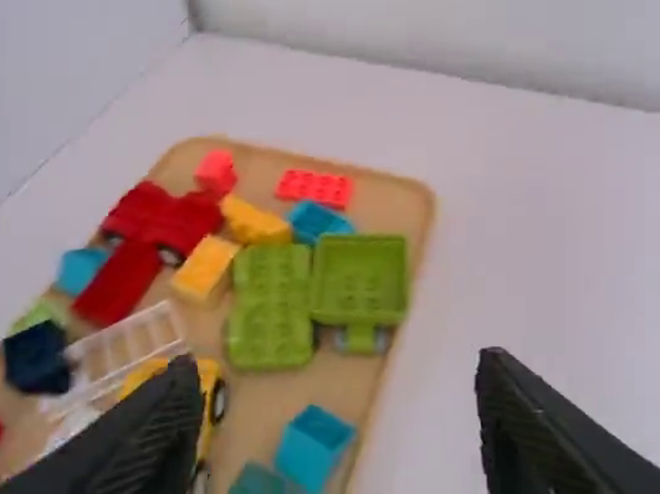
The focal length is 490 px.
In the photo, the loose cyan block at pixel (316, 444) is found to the left of the gripper.
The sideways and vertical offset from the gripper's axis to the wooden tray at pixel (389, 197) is 1.8 in right and 4.5 in down.
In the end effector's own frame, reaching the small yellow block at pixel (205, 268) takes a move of 3.9 in left, 5.2 in down and 9.1 in forward.
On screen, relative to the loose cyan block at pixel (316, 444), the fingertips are higher.
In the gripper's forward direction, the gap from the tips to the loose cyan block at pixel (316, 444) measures 4.4 in.
